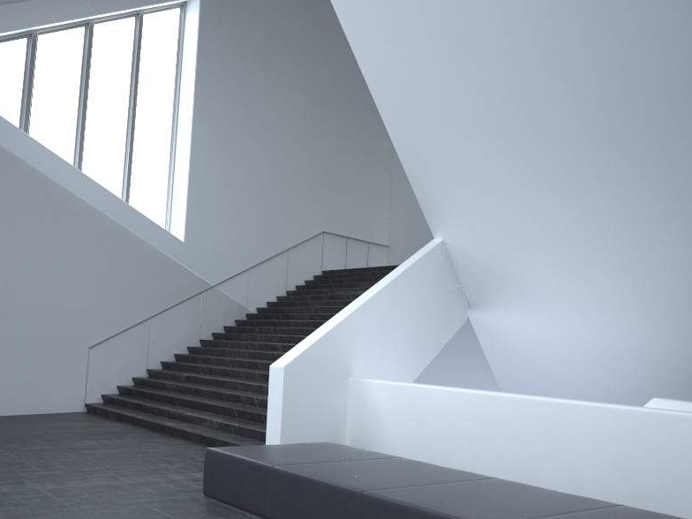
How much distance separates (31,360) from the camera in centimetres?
1452

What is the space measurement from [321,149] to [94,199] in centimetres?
790

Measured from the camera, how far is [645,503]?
7.96m

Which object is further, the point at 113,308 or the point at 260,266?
the point at 260,266

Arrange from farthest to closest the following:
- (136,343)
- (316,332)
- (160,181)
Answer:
(160,181) > (136,343) > (316,332)

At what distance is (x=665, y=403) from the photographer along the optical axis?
393 inches

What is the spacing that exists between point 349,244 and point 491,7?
539 inches

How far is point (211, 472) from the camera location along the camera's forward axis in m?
7.23

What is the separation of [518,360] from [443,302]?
2978mm

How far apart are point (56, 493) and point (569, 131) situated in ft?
24.9

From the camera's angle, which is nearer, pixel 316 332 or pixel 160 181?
pixel 316 332

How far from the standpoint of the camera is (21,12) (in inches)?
571

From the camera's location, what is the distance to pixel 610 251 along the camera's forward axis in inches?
469

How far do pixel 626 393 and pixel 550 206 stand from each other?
4940mm

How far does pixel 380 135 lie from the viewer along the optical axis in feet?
80.5

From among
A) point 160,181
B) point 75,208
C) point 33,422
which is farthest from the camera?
point 160,181

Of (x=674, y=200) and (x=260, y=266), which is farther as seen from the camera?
(x=260, y=266)

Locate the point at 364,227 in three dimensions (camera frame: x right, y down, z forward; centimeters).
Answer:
(54, -97, 2363)

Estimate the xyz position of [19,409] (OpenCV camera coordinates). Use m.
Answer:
(-6.02, 2.78, 14.31)

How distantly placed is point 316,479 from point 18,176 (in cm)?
1073

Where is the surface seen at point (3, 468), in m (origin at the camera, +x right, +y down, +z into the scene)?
(-3.92, 2.39, 8.87)

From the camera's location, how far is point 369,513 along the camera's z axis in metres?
5.49

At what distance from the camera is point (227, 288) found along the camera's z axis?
18801 mm
